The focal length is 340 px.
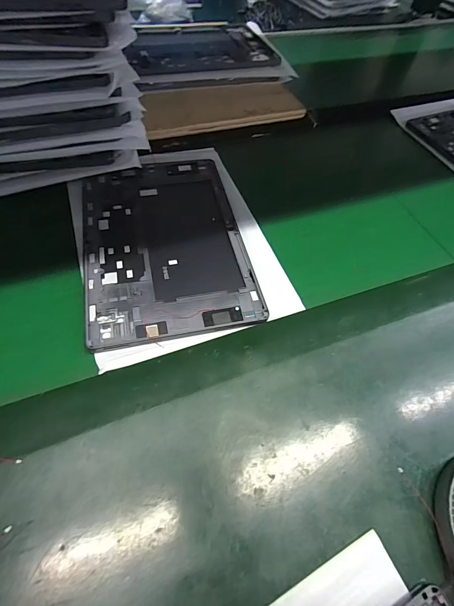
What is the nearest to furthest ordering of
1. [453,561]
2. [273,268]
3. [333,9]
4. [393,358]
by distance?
[453,561] → [393,358] → [273,268] → [333,9]

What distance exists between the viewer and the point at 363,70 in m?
0.89

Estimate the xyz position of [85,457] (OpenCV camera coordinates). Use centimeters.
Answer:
(-10.3, 11.2, 24.6)

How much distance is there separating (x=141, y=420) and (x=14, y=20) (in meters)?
0.32

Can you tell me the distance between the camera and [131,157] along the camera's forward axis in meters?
0.42

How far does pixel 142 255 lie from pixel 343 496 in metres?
0.28

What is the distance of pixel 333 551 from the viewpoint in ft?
0.77

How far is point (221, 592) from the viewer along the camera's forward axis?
0.22 metres

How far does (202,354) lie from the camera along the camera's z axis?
0.29 m

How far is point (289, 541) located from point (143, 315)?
21.3 centimetres

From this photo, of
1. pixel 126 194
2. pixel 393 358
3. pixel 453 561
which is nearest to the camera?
pixel 453 561

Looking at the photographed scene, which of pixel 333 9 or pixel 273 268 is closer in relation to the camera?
pixel 273 268

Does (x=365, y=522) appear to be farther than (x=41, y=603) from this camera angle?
Yes

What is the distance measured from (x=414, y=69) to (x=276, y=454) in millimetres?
1048

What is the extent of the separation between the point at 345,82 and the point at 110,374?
99.8 cm

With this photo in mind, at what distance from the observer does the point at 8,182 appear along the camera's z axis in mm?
394

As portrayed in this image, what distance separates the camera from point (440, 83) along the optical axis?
3.548ft

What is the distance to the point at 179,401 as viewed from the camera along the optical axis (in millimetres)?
273

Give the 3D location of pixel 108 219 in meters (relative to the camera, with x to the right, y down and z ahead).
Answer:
(-0.136, -0.095, 0.388)

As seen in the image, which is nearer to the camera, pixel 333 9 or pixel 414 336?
pixel 414 336

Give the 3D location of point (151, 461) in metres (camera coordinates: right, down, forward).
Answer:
(-0.056, 0.117, 0.250)

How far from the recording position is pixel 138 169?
1.415ft

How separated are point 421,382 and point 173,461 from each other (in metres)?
0.22
